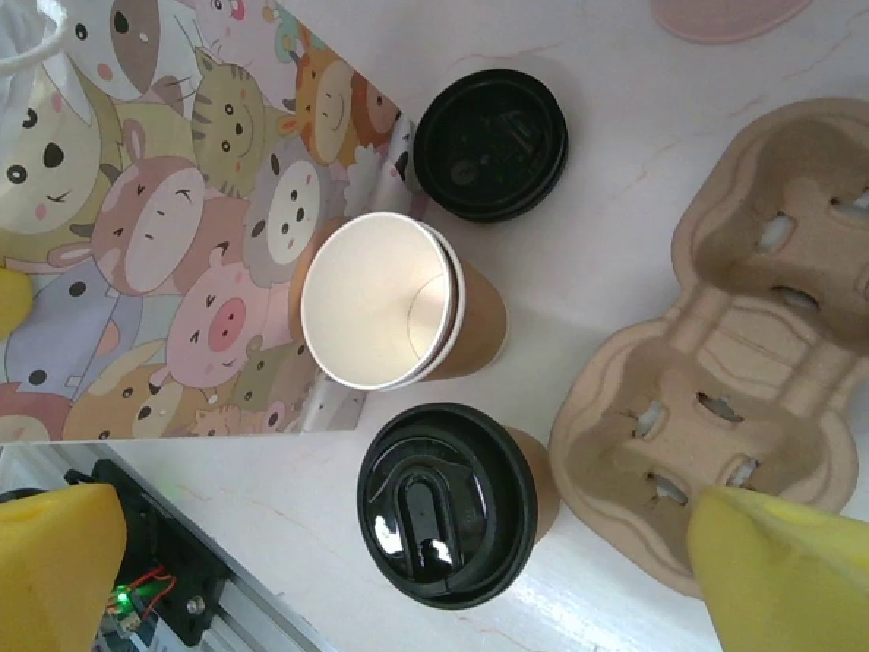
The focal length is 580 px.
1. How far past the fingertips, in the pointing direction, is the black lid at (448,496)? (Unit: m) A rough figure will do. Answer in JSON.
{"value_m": 0.11}
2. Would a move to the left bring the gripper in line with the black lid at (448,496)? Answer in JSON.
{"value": false}
